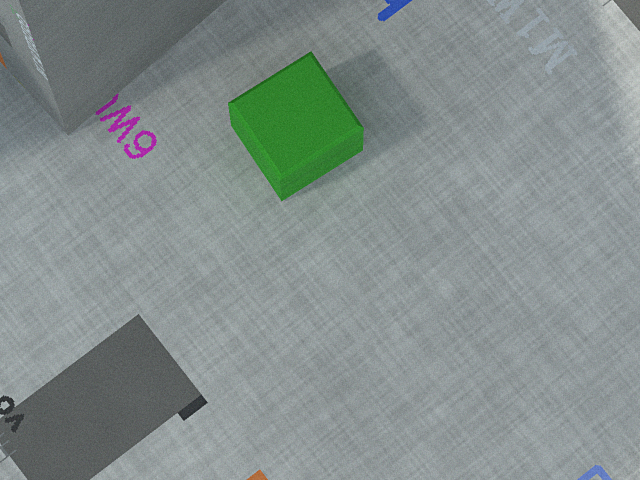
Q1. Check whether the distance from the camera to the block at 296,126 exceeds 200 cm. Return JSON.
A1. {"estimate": false}

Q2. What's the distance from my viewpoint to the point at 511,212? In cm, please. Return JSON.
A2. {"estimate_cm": 85.9}

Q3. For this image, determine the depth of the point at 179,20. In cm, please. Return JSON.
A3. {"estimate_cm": 85.7}

